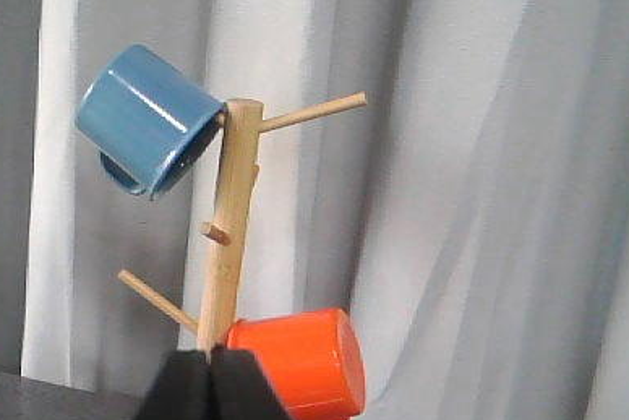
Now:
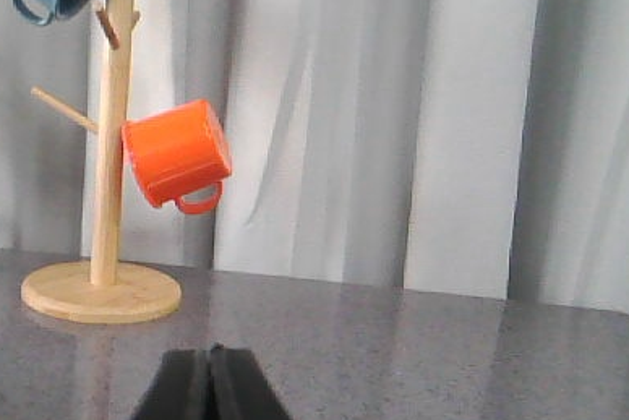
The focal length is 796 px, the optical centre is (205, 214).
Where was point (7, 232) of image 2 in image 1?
[89, 373]
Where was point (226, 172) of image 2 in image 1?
[355, 409]
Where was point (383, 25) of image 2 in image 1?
[576, 182]
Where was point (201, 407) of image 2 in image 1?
on the gripper
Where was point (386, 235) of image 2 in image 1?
out of view
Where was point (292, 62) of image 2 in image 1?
[450, 230]
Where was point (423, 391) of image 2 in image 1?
out of view
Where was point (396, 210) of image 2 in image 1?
[567, 400]
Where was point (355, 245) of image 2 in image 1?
out of view
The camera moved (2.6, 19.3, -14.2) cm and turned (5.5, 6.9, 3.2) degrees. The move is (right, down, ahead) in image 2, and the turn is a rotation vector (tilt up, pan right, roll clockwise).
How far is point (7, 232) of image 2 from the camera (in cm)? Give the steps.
In image 1: (89, 373)
Lens distortion: small
With the camera's turn undone = (89, 373) rotated by (-5.5, -6.9, -3.2) degrees = (-4, 469)
Parallax in y = 469 - 232 = 237 px
Pixels from centre = 469 - 214 = 255 px
Depth = (focal length · move down - pixels from centre · move ahead) / parallax = (796 · 19.3 - 255 · (-14.2)) / 237 = (15362.8 - (-3621)) / 237 = 18983.8 / 237 = 80.1 cm
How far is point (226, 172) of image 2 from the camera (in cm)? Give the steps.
In image 1: (355, 409)
Lens distortion: small
With the camera's turn undone = (355, 409) rotated by (-5.5, -6.9, -3.2) degrees = (273, 482)
Parallax in y = 482 - 172 = 310 px
Pixels from centre = 482 - 214 = 268 px
Depth = (focal length · move down - pixels from centre · move ahead) / parallax = (796 · 19.3 - 268 · (-14.2)) / 310 = (15362.8 - (-3805.6)) / 310 = 19168.4 / 310 = 61.8 cm
